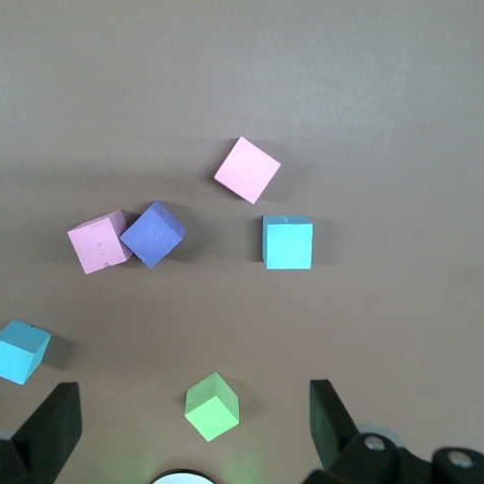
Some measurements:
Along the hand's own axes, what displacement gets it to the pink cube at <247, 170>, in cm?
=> right 4.5, up 11.1 and forward 32.5
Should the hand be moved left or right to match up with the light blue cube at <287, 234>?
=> right
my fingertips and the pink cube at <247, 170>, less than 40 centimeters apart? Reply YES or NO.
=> YES.
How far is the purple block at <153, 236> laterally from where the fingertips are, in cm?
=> left 7.4
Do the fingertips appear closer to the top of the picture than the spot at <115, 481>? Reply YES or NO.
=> YES.
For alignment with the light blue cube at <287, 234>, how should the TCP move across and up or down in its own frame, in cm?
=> right 9.8 and up 3.2
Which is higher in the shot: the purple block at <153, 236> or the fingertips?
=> The purple block at <153, 236>.
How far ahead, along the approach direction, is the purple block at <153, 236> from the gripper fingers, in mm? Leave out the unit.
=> 347
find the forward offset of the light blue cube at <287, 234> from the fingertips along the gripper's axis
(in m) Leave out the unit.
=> 0.341
